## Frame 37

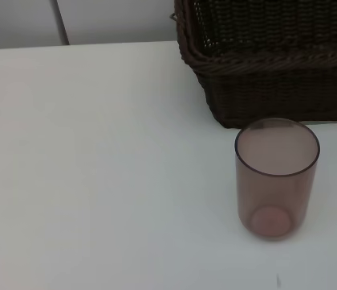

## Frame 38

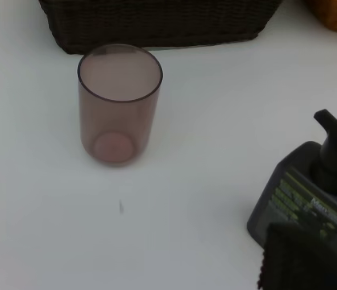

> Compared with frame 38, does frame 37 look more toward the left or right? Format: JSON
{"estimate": "left"}
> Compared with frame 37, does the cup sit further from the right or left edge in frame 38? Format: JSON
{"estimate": "right"}
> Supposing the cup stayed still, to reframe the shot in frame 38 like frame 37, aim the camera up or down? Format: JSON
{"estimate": "up"}
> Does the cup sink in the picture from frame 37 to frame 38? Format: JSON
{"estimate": "no"}
